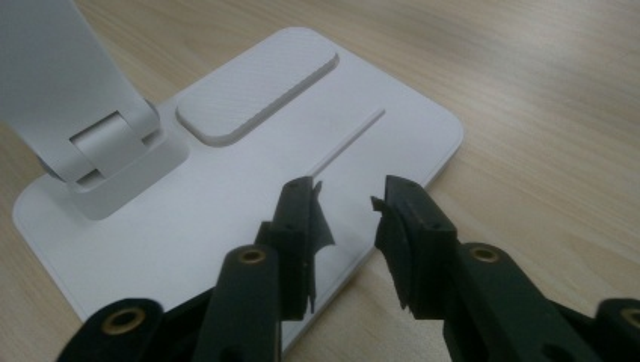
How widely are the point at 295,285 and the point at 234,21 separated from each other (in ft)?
0.72

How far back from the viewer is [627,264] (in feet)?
0.44

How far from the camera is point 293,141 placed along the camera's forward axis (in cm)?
15.0

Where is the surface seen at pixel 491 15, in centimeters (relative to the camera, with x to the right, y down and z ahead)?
(12.4, -12.0, 23.6)

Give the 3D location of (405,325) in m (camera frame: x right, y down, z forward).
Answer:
(0.032, 0.054, 0.122)

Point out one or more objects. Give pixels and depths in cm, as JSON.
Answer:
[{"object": "thin groove", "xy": [347, 139], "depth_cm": 15.1}]

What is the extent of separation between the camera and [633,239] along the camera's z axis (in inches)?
5.55

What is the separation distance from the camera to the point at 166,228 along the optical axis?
128 mm

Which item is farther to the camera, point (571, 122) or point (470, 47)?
point (470, 47)

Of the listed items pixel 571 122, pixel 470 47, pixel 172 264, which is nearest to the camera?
pixel 172 264

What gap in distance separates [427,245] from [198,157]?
11.0cm

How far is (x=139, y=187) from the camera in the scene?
0.13 metres

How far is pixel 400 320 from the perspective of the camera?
0.404ft

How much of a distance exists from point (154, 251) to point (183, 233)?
1.2cm

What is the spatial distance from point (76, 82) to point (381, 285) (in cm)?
13.1

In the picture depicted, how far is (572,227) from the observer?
0.14 m

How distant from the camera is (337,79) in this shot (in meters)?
0.17
